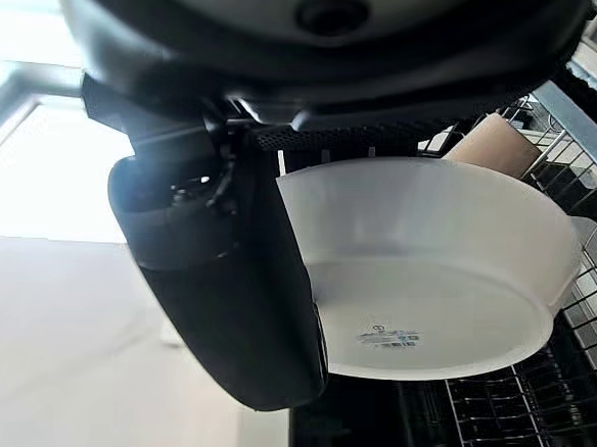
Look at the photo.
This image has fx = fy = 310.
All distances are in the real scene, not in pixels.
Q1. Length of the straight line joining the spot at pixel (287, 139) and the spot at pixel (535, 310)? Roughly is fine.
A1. 0.12 metres

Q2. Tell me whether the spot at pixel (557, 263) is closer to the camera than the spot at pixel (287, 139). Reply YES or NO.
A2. NO

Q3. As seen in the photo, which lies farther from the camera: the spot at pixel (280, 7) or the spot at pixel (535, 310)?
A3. The spot at pixel (535, 310)

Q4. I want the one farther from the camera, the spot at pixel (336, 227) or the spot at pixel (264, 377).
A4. The spot at pixel (336, 227)

